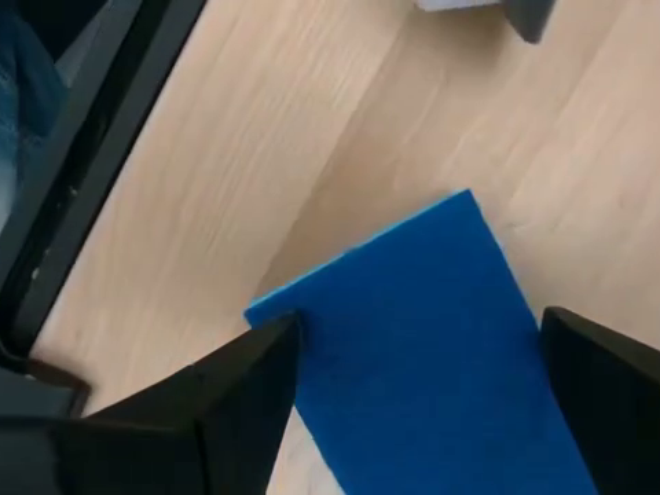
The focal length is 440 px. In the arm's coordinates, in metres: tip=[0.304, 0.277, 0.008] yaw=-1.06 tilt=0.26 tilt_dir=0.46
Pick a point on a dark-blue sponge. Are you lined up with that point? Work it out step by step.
Dark-blue sponge: pixel (413, 330)
Going straight down, the gripper lands at: (417, 324)
Error right in the picture: about -0.002 m
Error up in the picture: about 0.000 m
Picture right, in the arm's axes = (cos(yaw), sin(yaw)) = (cos(-1.06), sin(-1.06)) = (0.489, -0.872)
Picture up, in the arm's axes = (-sin(yaw), cos(yaw)) = (0.872, 0.489)
Move = error right * picture right + error up * picture up = -0.002 * (0.489, -0.872) + 0.000 * (0.872, 0.489) = (-0.001, 0.002) m
New position = tip + move = (0.304, 0.277) + (-0.001, 0.002) = (0.303, 0.279) m
Distance to move = sqrt((-0.001)^2 + 0.002^2) = 0.002 m
Lined up (within 0.02 m)? 0.002 < 0.02, so yes
